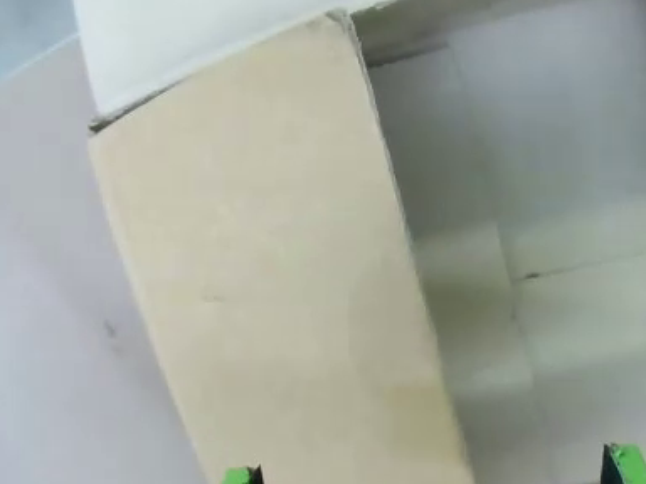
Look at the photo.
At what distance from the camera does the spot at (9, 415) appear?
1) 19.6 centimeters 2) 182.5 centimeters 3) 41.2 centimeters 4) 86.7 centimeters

3

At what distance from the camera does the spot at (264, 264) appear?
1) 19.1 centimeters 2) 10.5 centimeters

1

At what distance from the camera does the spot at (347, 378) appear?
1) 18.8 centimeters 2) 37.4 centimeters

1

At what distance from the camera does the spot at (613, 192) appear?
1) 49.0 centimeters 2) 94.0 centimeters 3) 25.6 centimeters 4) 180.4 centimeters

3

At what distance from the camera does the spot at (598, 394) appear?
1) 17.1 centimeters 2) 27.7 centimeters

2

